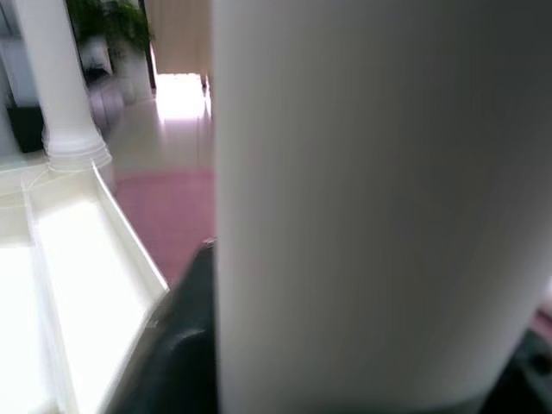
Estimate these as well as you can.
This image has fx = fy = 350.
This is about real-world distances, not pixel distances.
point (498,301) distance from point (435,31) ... 4.7 centimeters
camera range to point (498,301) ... 6.3 centimeters
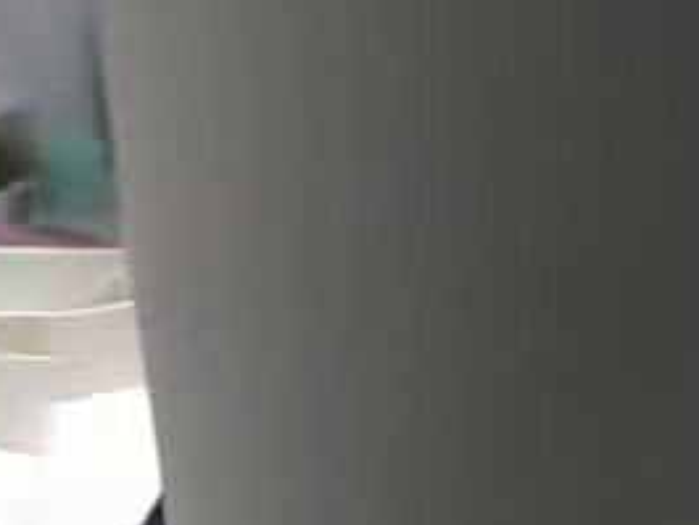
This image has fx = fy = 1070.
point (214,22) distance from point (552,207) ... 2.0 centimeters
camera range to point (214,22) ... 5.8 centimeters
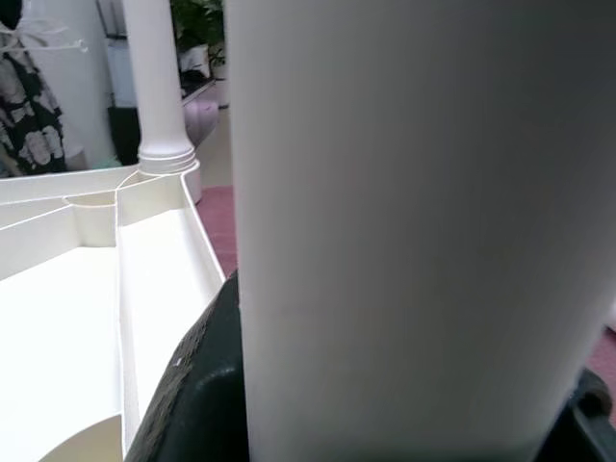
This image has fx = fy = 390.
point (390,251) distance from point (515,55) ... 2.9 centimeters
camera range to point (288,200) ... 5.7 centimeters
